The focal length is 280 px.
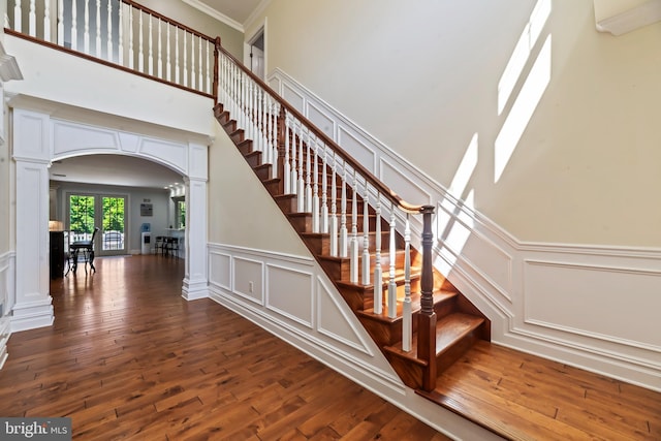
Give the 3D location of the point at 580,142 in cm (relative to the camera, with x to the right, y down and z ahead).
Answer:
(178, -56, 203)

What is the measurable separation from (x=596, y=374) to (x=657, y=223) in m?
1.06

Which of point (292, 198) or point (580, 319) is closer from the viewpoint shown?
point (580, 319)

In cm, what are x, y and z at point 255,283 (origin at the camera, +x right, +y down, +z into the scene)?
(-88, 74, 333)

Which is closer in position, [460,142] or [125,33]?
[460,142]

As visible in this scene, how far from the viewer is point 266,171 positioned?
3.17 metres

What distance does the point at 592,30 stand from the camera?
197 cm

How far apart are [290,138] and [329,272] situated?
6.54 feet

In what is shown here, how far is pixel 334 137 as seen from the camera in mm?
3762

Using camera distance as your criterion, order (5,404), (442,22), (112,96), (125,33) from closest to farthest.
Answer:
1. (5,404)
2. (442,22)
3. (112,96)
4. (125,33)

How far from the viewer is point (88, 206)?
379 inches

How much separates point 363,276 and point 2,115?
141 inches

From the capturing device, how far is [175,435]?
1.59m

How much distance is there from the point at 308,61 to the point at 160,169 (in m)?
4.79

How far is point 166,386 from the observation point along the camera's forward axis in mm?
2039

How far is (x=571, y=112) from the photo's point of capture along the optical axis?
6.77 ft

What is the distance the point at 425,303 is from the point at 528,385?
86 cm

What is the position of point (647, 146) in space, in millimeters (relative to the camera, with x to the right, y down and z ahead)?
(1989, -467, 1788)

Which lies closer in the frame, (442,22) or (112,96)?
(442,22)

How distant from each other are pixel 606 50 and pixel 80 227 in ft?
41.7

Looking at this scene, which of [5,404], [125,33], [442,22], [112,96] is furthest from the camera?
[125,33]

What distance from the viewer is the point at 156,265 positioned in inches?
297

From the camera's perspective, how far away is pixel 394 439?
1576mm
